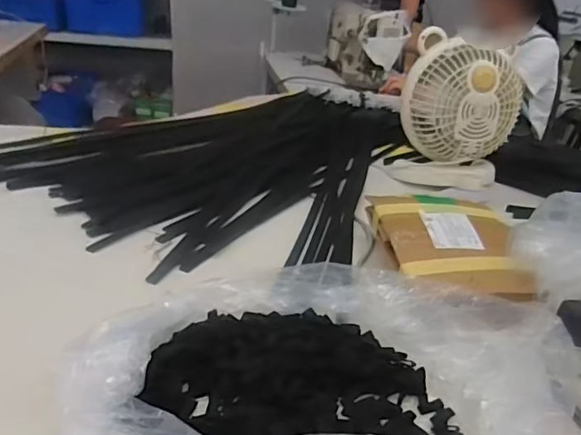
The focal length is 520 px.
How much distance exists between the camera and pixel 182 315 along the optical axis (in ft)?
1.71

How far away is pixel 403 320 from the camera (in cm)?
54.8

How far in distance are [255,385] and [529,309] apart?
11.26 inches

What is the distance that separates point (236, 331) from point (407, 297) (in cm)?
18.4

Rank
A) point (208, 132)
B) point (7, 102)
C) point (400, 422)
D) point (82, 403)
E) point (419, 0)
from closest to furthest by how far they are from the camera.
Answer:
1. point (82, 403)
2. point (400, 422)
3. point (208, 132)
4. point (7, 102)
5. point (419, 0)

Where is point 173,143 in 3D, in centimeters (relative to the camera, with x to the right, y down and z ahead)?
(-22.6, -13.9, 108.5)

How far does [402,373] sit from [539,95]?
4.901 ft

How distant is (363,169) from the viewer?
3.464 feet

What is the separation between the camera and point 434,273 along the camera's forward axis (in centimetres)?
62.8

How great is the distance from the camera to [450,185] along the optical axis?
1012 mm

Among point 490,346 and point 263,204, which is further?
point 263,204

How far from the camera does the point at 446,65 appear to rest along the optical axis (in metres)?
0.94

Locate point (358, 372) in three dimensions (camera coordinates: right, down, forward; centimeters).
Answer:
(6.8, 15.3, 49.2)

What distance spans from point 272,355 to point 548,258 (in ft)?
1.15

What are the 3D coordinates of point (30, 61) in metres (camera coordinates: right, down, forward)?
(-0.896, -0.525, 1.995)

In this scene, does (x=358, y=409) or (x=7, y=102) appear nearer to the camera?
(x=358, y=409)

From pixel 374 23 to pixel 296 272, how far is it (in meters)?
1.29

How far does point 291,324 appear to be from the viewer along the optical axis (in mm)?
534

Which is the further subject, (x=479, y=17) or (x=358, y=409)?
(x=479, y=17)

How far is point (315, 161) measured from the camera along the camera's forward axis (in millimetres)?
1066

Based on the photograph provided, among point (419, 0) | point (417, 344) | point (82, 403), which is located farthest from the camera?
point (419, 0)

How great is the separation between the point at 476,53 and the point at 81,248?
2.329ft

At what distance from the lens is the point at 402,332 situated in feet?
1.80
